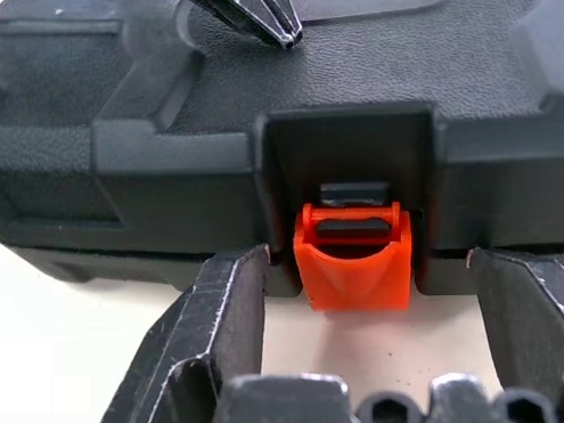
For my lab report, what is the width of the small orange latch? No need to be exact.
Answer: 3 cm
